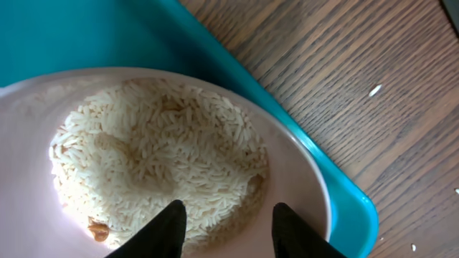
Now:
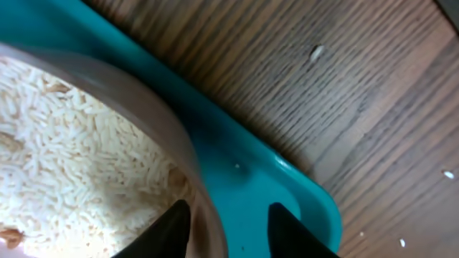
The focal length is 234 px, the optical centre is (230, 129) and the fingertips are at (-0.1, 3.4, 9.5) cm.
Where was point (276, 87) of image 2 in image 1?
[337, 114]
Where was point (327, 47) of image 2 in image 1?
[383, 86]
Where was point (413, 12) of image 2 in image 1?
[452, 65]
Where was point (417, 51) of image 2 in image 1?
[450, 93]
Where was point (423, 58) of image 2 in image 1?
[454, 99]
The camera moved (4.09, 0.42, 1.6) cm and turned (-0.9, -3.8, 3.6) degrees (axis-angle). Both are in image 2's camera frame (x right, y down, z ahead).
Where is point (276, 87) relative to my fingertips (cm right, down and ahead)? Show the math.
In image 1: (337, 114)
Lens distortion: small
With the camera's turn undone = (337, 114) rotated by (0.9, 3.8, -3.6) degrees = (355, 102)
Shift in x = 355 - 276 = 79 px
Pixels from centre = 355 - 230 = 125 px
Depth = (focal length * move right - pixels from centre * move ahead) / shift = (234 * 4.09 - 125 * 1.6) / 79 = (957.06 - 200) / 79 = 757.06 / 79 = 9.6 cm
Right of the camera = (x - centre x) * depth / focal length = (276 - 230) * 9.6 / 234 = 1.9 cm
Down from the camera = (y - centre y) * depth / focal length = (87 - 129) * 9.6 / 234 = -1.7 cm
Offset = (right, down, depth) - fingertips = (1.9, -1.7, 9.6) - (-0.1, 3.4, 9.5) = (2.0, -5.1, 0.1) cm
Between the fingers? no
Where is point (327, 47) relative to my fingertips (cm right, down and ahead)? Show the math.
In image 1: (383, 86)
Lens distortion: small
With the camera's turn undone = (383, 86) rotated by (0.9, 3.8, -3.6) degrees = (403, 70)
Shift in x = 403 - 327 = 76 px
Pixels from centre = 403 - 230 = 173 px
Depth = (focal length * move right - pixels from centre * move ahead) / shift = (234 * 4.09 - 173 * 1.6) / 76 = (957.06 - 276.8) / 76 = 680.26 / 76 = 9.0 cm
Right of the camera = (x - centre x) * depth / focal length = (327 - 230) * 9.0 / 234 = 3.7 cm
Down from the camera = (y - centre y) * depth / focal length = (47 - 129) * 9.0 / 234 = -3.2 cm
Offset = (right, down, depth) - fingertips = (3.7, -3.2, 9.0) - (-0.1, 3.4, 9.5) = (3.8, -6.6, -0.5) cm
Between the fingers? no
